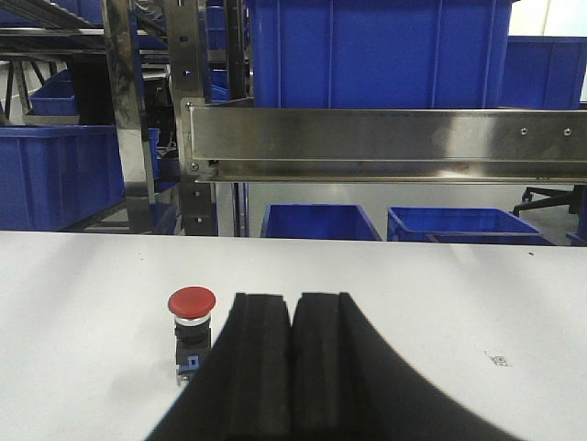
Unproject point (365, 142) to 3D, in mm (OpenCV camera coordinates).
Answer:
(98, -85, 609)

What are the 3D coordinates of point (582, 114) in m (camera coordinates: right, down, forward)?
(0.381, -0.121, 0.600)

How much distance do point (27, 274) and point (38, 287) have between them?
0.132 feet

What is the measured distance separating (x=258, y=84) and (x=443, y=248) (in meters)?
0.327

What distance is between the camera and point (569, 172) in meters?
0.634

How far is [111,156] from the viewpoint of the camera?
96.3 cm

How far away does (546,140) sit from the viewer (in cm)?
60.8

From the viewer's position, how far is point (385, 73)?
0.600 meters

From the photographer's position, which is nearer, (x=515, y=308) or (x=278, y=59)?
(x=515, y=308)

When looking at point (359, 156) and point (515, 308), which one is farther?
point (359, 156)

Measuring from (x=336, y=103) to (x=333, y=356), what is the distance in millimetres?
551

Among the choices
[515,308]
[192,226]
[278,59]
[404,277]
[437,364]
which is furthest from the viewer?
[192,226]

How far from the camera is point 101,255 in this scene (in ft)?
1.877

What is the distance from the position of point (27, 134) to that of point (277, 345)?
29.51 inches

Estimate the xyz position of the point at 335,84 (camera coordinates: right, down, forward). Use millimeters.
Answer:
(57, -162, 604)

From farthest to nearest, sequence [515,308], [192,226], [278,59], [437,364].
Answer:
[192,226]
[278,59]
[515,308]
[437,364]

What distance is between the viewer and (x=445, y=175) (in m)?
0.641

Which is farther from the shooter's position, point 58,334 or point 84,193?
point 84,193

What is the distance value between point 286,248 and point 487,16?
0.393m

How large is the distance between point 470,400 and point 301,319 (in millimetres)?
316

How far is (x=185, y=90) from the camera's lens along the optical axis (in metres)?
0.703

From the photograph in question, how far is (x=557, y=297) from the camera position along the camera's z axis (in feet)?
1.629

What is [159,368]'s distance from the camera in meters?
0.384
